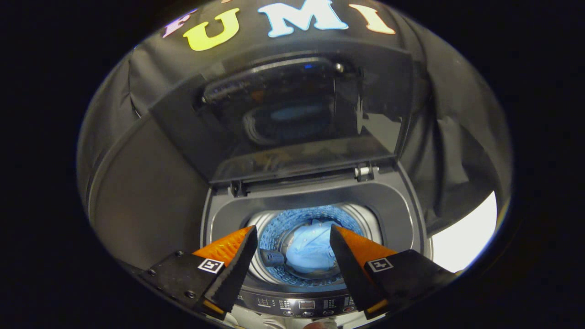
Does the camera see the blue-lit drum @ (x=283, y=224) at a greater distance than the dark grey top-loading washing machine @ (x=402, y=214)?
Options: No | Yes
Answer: Yes
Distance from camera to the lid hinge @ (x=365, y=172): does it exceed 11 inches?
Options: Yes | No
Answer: No
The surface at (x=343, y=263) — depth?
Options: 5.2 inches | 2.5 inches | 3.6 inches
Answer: 3.6 inches
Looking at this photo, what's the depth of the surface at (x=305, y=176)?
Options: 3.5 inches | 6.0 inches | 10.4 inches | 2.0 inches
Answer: 10.4 inches
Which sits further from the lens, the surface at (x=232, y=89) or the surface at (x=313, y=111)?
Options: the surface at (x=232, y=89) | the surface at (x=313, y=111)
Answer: the surface at (x=313, y=111)
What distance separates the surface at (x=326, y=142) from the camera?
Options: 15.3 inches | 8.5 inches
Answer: 8.5 inches
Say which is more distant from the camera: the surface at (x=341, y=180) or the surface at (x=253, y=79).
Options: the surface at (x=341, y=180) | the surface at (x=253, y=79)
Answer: the surface at (x=341, y=180)
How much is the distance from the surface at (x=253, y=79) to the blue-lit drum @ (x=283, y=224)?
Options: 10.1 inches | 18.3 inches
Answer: 10.1 inches
